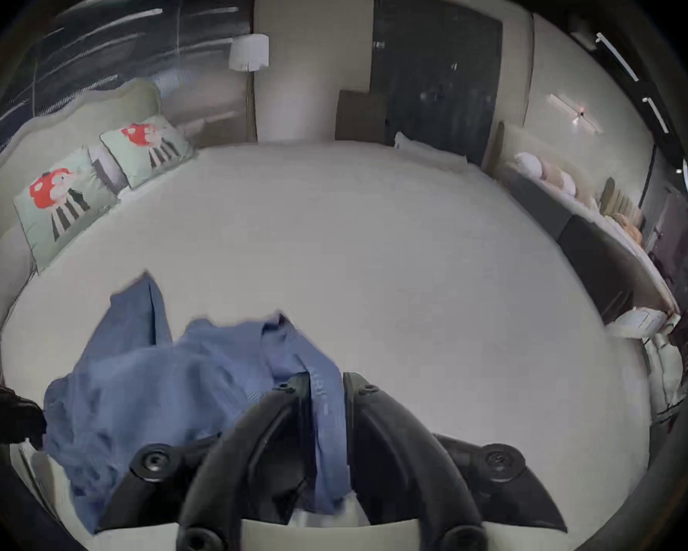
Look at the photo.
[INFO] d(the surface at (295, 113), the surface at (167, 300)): 2.627 m
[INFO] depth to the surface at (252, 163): 0.686 m
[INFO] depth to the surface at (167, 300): 0.225 m
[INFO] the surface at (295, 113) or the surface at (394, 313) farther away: the surface at (295, 113)
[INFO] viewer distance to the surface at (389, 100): 1.894 m
